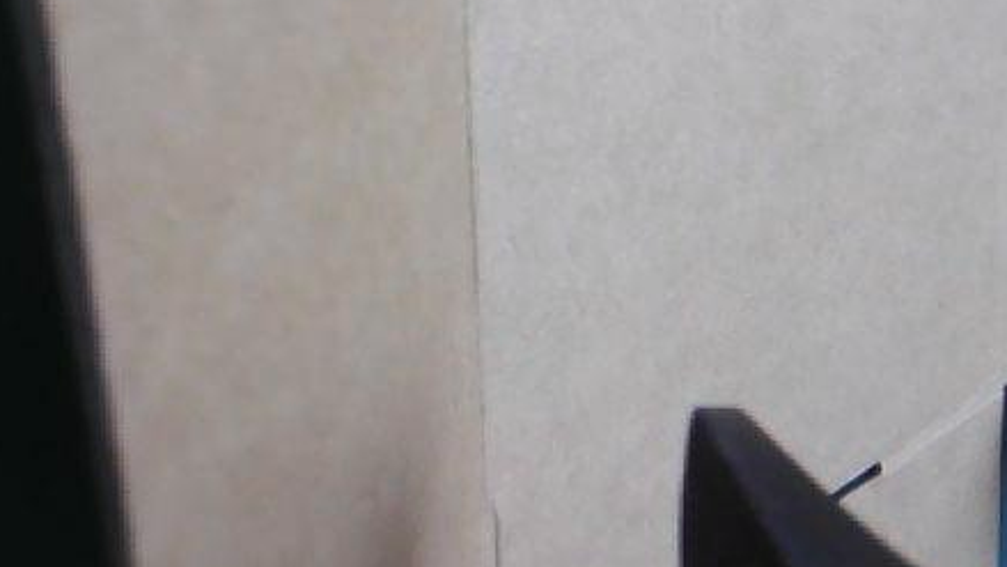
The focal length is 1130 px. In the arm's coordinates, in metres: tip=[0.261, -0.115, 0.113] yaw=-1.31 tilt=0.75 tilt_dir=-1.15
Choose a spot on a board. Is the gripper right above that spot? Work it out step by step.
Board: at (728, 51)
Where the gripper would land: (281, 384)
Offset right in the picture ≈ 0.097 m
Offset up in the picture ≈ 0.034 m
Picture right, in the arm's axes = (cos(yaw), sin(yaw)) = (cos(-1.31), sin(-1.31)) = (0.258, -0.966)
Picture up, in the arm's axes = (-sin(yaw), cos(yaw)) = (0.966, 0.258)
Move = offset right × picture right + offset up × picture up = 0.097 × (0.258, -0.966) + 0.034 × (0.966, 0.258) = (0.058, -0.085) m
Goal = tip + move = (0.261, -0.115) + (0.058, -0.085) = (0.319, -0.200) m
Length of the move = √(0.058² + (-0.085)²) = 0.103 m
Lined up (within 0.02 m)? 0.103 ≥ 0.02, so no
